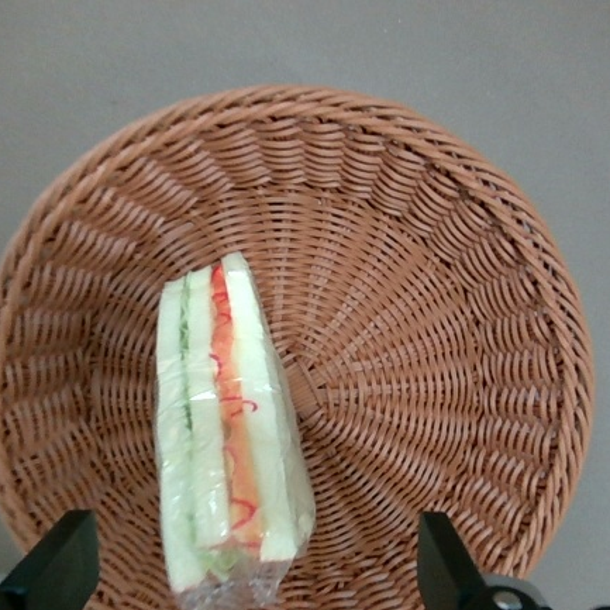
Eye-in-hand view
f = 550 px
**is the sandwich at <221, 423> more right than the gripper fingers
Return a boolean.**
False

**To get my fingers lined up with the basket at <440, 352>, which way and how far do I move sideways? Use cm. Reply in plain English.**
Something like 8.7 centimeters to the right.

**What's the forward offset of the sandwich at <221, 423> from the fingertips along the tool axis? Use cm. Reply in plain English.**
I'd say 5.4 centimeters.

